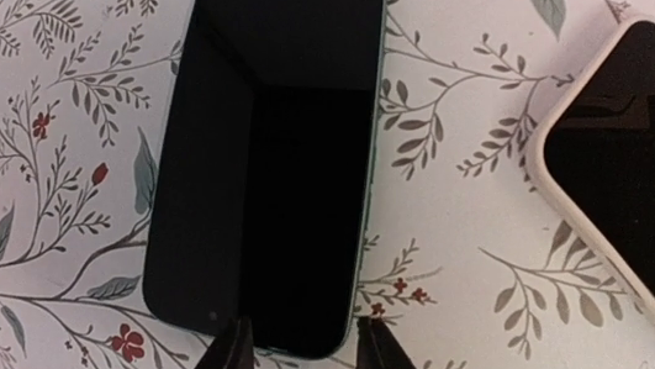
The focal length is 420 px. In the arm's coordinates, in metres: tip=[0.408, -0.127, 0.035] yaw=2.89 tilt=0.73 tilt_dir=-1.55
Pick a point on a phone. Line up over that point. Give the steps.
Phone: at (262, 200)
Where the gripper would land: (322, 319)
Offset right in the picture ≈ -0.019 m
Offset up in the picture ≈ 0.037 m
Picture right, in the arm's axes = (cos(yaw), sin(yaw)) = (cos(2.89), sin(2.89)) = (-0.969, 0.249)
Picture up, in the arm's axes = (-sin(yaw), cos(yaw)) = (-0.249, -0.969)
Move = offset right × picture right + offset up × picture up = -0.019 × (-0.969, 0.249) + 0.037 × (-0.249, -0.969) = (0.009, -0.041) m
Target = tip + move = (0.408, -0.127) + (0.009, -0.041) = (0.417, -0.168) m
Distance to move = √(0.009² + (-0.041)²) = 0.042 m
Lined up before moving (within 0.02 m)? 0.042 ≥ 0.02, so no
